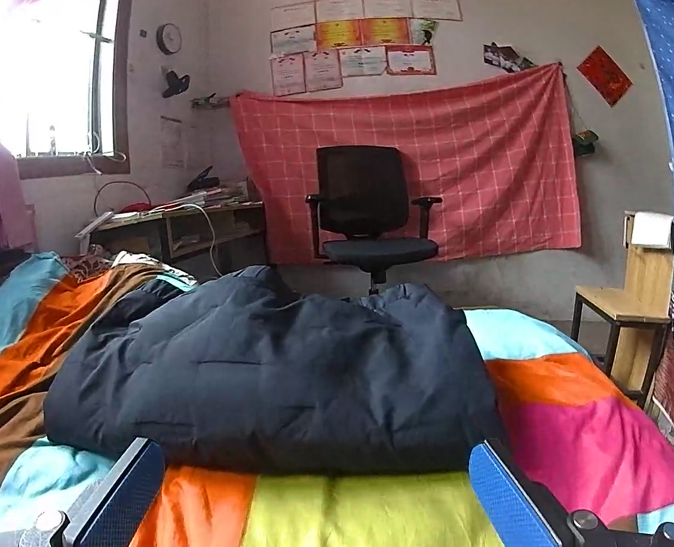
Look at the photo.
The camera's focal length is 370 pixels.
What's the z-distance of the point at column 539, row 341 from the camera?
Roughly 0.547 m.

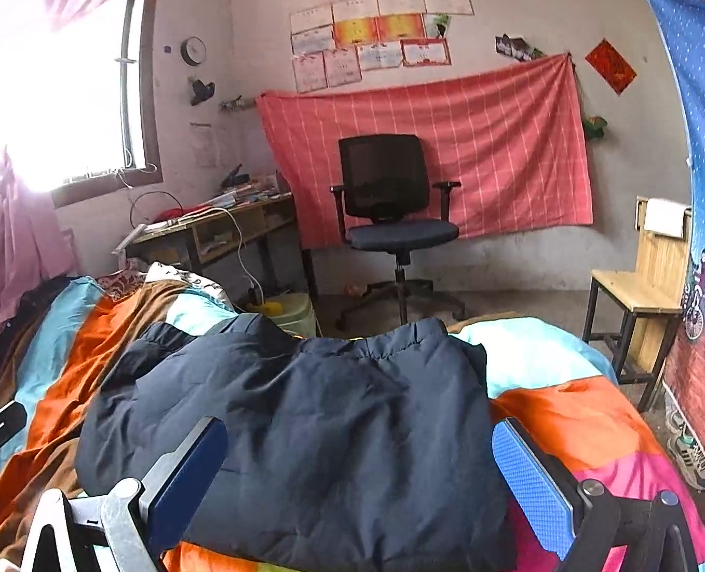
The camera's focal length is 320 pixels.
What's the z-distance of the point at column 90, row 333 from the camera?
Roughly 0.594 m.

